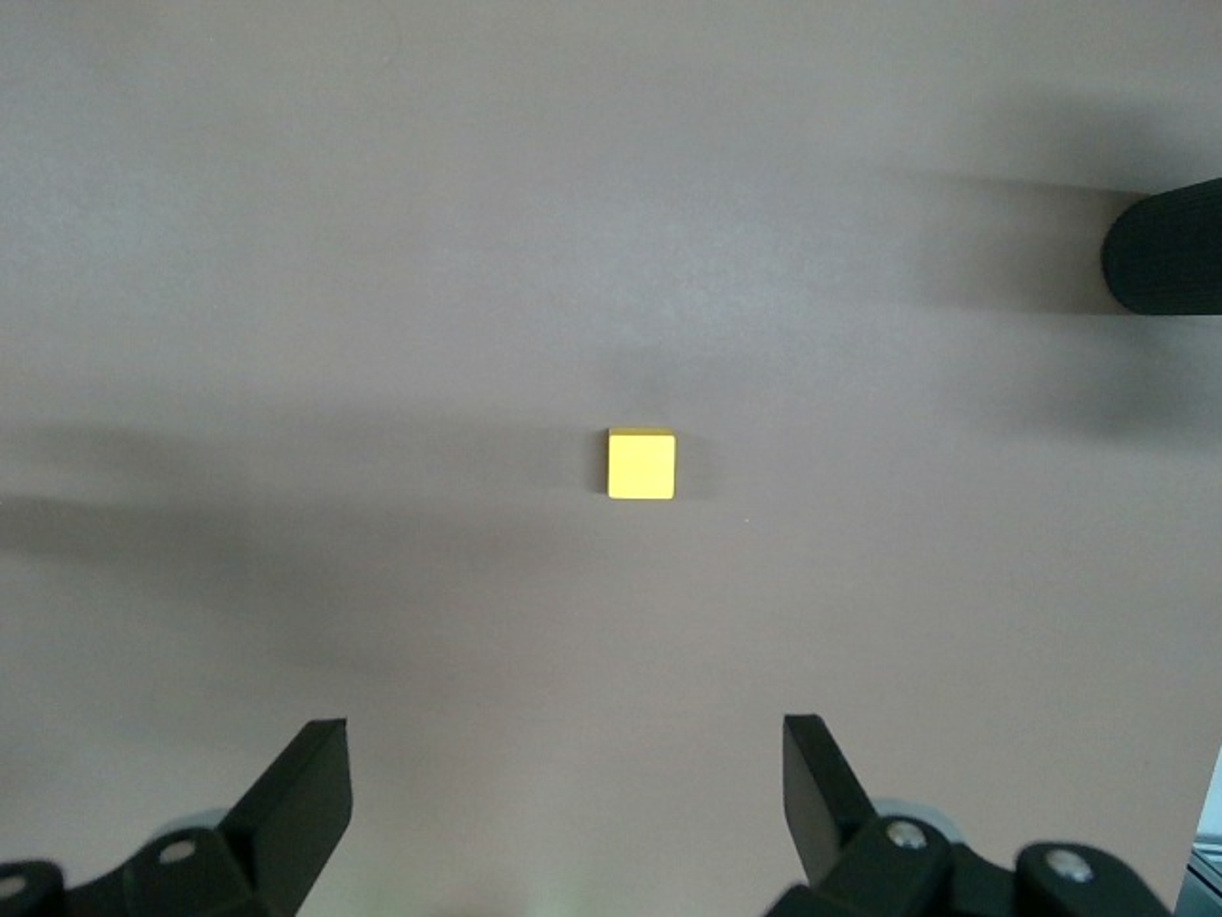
Would the yellow block @ x=640, y=465 make it through a 37 mm-wide passage?
a: No
b: Yes
a
For this image, determine the depth of the yellow block @ x=640, y=465.
a: 568 mm
b: 846 mm
a
